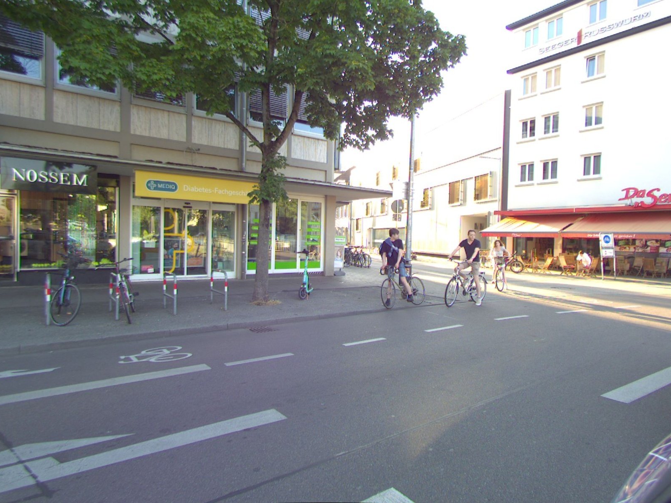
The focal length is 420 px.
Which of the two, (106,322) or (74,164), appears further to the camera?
(74,164)

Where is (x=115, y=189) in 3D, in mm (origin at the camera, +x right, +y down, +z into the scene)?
(-6084, -1663, 11399)

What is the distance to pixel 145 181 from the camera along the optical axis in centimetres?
1059

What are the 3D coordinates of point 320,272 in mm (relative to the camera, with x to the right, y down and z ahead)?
(-577, 768, 15977)

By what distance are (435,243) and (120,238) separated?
31396 mm

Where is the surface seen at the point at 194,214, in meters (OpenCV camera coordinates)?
(-6.31, -1.58, 18.50)

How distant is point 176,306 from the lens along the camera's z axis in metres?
8.15

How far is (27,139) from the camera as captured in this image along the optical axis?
10.4 m

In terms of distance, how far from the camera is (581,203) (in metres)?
25.1

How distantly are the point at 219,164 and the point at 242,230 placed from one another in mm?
2176

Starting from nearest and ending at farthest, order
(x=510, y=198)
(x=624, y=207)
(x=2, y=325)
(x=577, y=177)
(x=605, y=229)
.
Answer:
(x=2, y=325), (x=605, y=229), (x=624, y=207), (x=577, y=177), (x=510, y=198)

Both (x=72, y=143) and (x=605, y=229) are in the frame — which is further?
(x=605, y=229)

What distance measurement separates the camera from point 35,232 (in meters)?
11.5

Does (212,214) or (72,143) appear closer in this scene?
(72,143)

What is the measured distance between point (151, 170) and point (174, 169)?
1.90 feet

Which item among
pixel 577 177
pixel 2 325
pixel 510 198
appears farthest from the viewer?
pixel 510 198

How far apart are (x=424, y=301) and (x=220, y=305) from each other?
509 cm

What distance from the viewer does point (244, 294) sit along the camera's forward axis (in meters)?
10.7

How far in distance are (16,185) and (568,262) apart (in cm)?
2686

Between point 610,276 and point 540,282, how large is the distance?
5.90 metres

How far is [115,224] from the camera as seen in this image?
11.5m

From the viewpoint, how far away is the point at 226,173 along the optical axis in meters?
11.7

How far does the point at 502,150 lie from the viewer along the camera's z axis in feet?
96.5
